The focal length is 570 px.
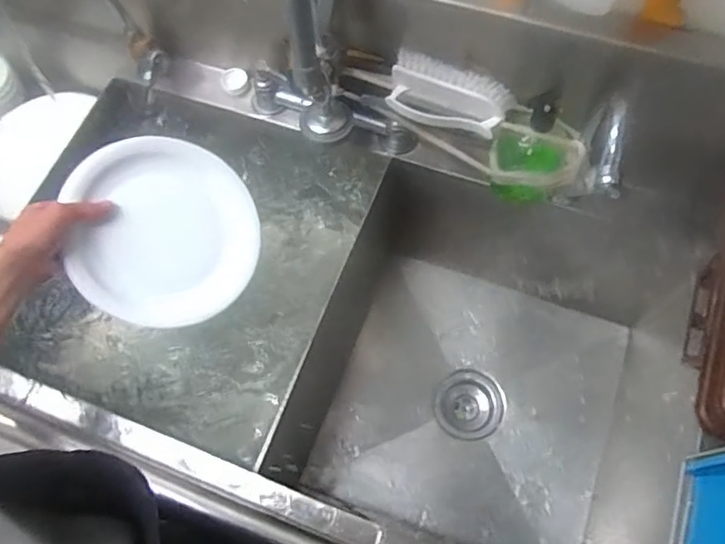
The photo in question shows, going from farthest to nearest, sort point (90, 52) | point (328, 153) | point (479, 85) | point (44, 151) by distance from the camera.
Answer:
point (44, 151)
point (90, 52)
point (328, 153)
point (479, 85)

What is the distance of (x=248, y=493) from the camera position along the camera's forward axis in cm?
62.8

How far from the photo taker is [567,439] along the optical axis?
939mm

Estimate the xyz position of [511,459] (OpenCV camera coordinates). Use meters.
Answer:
(0.246, 0.309, 0.934)

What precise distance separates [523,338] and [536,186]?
0.362m

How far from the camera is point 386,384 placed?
3.231ft

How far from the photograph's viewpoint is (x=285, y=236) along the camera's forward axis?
2.706 feet

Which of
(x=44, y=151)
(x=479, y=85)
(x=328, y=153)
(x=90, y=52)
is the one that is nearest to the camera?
(x=479, y=85)

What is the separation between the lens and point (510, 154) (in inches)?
27.79

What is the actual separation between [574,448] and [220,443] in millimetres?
578

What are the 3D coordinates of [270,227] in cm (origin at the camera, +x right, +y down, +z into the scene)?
(-13.4, -6.5, 82.8)

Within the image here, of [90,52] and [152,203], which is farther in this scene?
[90,52]

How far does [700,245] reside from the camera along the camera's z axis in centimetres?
69.6

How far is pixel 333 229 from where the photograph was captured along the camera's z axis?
82.6cm

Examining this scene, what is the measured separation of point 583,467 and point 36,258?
0.836 metres

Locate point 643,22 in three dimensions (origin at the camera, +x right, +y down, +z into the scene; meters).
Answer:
(0.298, -0.263, 0.600)

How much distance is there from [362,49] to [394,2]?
0.080 metres

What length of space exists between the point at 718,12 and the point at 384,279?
2.018ft

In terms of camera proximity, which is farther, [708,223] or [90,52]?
[90,52]

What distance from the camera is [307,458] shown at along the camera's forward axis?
93.2cm

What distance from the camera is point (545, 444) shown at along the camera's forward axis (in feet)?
3.086

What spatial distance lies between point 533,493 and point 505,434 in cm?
9.9
